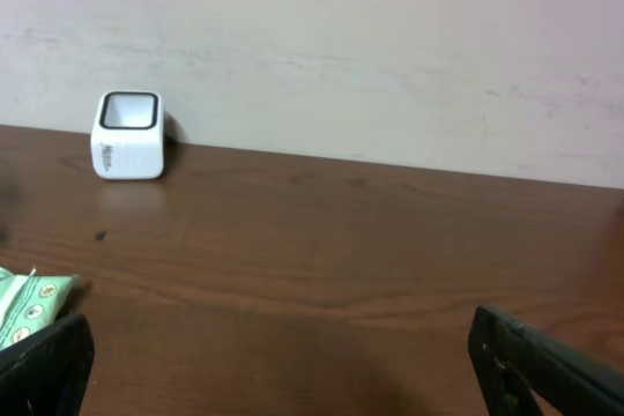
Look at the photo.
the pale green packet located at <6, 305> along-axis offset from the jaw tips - 0.140 m.
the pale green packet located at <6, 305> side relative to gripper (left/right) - Left.
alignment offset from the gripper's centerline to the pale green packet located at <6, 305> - Left 0.194 m, down 0.105 m.
